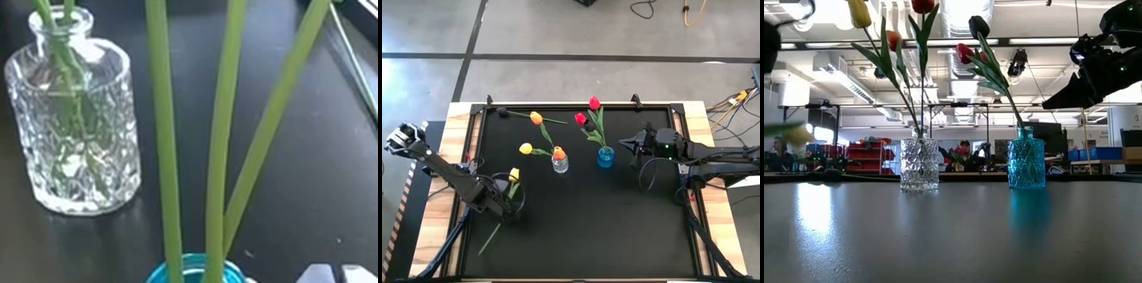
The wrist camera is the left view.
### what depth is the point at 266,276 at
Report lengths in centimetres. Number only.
29.6

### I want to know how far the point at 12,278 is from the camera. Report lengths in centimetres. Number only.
30.0

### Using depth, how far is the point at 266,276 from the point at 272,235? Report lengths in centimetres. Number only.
3.1

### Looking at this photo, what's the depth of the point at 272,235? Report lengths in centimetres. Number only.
32.0

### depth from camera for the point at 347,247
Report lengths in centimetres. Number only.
31.1

